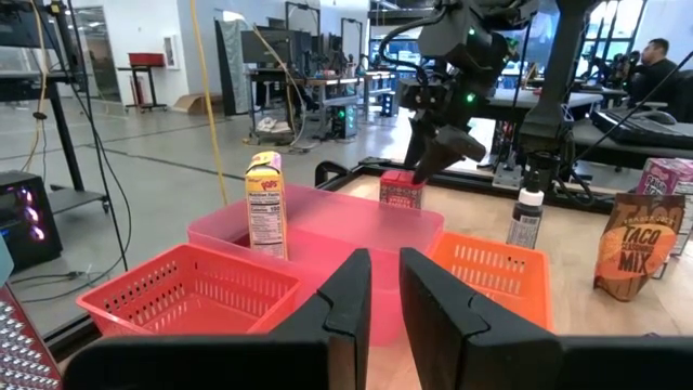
Query: What is the vector from the point where the gripper's fingertips close together to the packet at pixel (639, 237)? Camera axes: x right, y down, z forward. Unit: centimeters.
Result: [29.2, 2.2, 25.2]
Query: Relative to the gripper's fingertips, what are the x, y and z of the small dark bottle? Camera axes x right, y down, z forward; units centimeters.
Result: [21.5, -0.3, 33.0]
